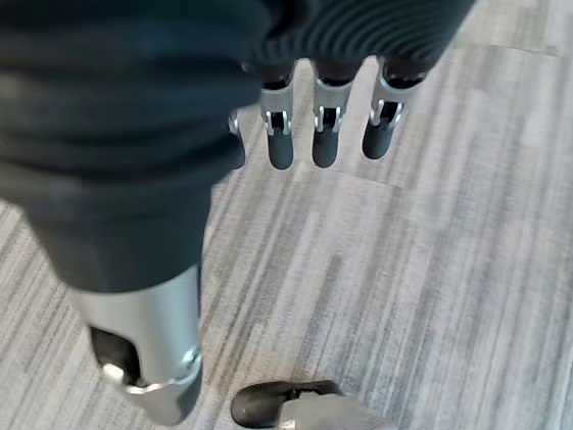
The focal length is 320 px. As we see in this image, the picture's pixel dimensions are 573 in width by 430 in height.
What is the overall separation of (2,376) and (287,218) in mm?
641

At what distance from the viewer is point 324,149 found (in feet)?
0.65

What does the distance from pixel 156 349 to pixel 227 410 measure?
0.57m

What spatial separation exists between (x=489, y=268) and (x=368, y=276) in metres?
0.21

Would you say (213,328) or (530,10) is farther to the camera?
(530,10)

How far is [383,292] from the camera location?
58.2cm

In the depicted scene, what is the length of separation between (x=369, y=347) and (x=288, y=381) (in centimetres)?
15.1

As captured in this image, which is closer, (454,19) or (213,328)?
(454,19)

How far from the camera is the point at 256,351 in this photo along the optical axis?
0.56 metres

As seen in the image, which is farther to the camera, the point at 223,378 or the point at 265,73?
the point at 223,378

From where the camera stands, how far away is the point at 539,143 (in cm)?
64.3

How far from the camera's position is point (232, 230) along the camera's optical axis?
0.63 meters

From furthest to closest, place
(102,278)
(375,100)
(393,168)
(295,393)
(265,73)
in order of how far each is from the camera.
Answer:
1. (393,168)
2. (295,393)
3. (375,100)
4. (265,73)
5. (102,278)

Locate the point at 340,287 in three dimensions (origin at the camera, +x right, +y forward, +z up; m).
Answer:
(0.098, 0.587, -0.132)

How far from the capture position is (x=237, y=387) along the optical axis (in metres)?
0.55

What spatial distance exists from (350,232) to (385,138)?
0.43 metres

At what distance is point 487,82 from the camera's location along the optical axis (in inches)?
26.91

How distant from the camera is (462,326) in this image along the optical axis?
0.56 m

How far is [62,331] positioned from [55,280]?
10.5 cm

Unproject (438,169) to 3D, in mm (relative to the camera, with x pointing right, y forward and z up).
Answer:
(288, 640, 86)

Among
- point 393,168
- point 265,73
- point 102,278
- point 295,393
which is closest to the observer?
point 102,278

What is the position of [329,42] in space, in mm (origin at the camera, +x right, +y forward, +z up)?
(8, 65, 34)

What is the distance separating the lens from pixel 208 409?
541mm
